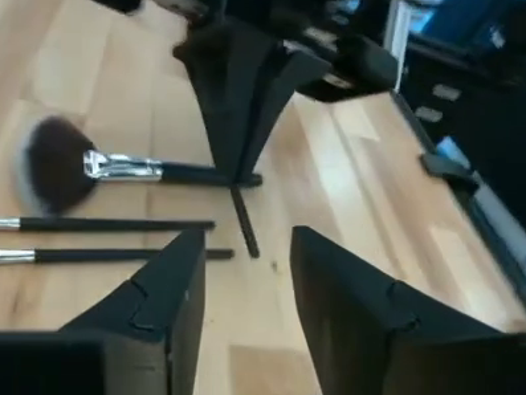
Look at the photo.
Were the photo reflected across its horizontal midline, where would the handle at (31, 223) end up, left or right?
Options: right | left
left
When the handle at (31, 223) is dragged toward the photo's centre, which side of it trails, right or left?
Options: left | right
left
